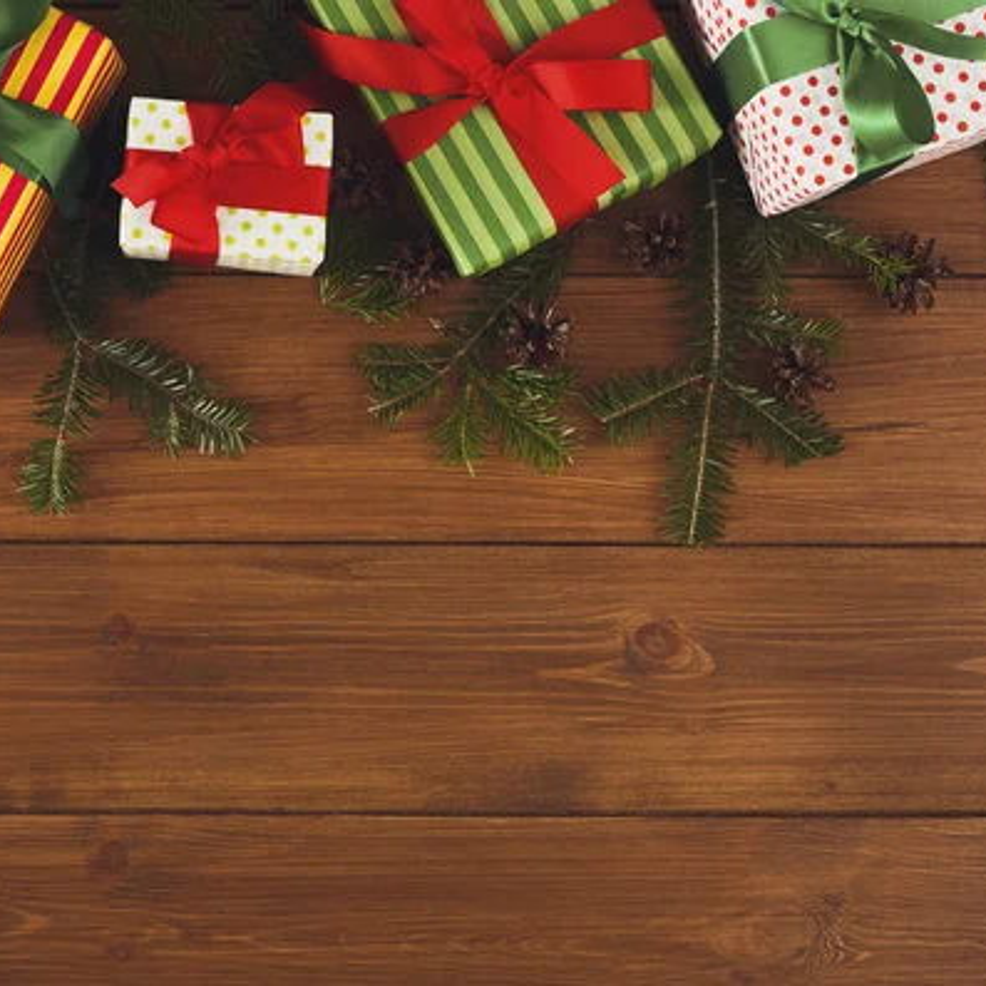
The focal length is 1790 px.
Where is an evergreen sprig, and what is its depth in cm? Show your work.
Location: (719, 351)
Endpoints: (674, 540), (773, 222)
Span in pixels = √((773 - 674)² + (540 - 222)²) = 333 px
Actual span ≈ 14.6 cm
Distance = focal length · actual span / span in pixels = 1790 · 14.6 / 333 = 78.5 cm
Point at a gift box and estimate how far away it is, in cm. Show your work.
Location: (229, 182)
Endpoints: (117, 185), (329, 182)
Span in pixels = √((329 - 117)² + (185 - 182)²) = 212 px
Actual span ≈ 8.6 cm
Distance = focal length · actual span / span in pixels = 1790 · 8.6 / 212 = 72.6 cm
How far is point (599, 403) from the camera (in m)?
0.79
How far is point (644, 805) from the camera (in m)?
0.80
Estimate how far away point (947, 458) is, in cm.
80.0
